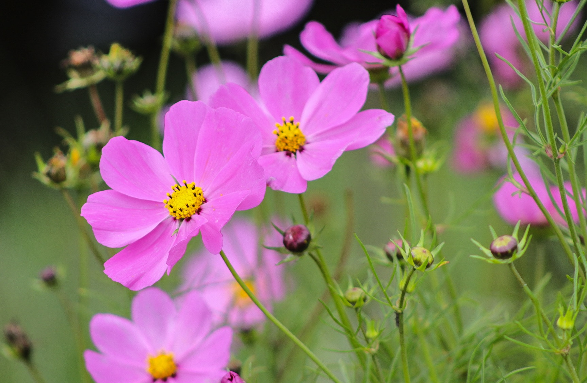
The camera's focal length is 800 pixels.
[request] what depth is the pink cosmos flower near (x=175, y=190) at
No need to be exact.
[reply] 30 cm.
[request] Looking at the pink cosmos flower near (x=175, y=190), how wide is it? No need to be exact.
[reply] 7 cm.
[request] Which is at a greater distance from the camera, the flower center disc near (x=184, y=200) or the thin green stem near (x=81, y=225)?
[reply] The thin green stem.
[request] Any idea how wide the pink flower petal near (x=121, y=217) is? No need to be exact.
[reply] 2 cm.
